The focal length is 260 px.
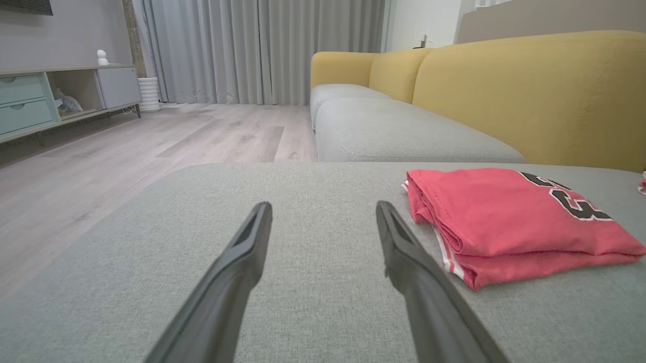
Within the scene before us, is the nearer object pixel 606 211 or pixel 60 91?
pixel 606 211

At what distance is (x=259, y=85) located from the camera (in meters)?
3.619

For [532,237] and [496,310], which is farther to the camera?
[532,237]

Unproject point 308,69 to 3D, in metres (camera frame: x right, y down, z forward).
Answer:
(-0.198, -1.505, 3.554)

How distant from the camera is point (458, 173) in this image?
1.056 feet

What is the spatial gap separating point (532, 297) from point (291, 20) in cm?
382.7

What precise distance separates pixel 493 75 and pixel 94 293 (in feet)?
3.933

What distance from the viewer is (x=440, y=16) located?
1.923 m

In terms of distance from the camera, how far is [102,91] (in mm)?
2090

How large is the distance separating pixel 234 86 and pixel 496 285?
12.810 ft

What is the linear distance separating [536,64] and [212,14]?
3.635 metres

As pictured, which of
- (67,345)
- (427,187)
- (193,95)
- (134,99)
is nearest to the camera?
(67,345)

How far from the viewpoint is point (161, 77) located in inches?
136.92

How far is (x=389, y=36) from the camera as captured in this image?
10.241 ft

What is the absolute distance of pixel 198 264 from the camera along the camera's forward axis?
0.237 meters

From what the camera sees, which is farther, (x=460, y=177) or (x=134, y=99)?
(x=134, y=99)

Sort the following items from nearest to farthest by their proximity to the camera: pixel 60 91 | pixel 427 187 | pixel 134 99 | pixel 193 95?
pixel 427 187, pixel 60 91, pixel 134 99, pixel 193 95

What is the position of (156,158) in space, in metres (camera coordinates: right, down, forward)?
(-1.004, -0.138, 1.558)

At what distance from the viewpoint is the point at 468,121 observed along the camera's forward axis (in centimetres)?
107.9

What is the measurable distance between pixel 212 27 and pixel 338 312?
156.70 inches

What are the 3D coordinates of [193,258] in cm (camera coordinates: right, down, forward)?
(-12.4, 7.3, 24.5)

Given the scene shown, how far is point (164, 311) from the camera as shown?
0.638ft

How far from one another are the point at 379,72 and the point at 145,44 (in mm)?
2939
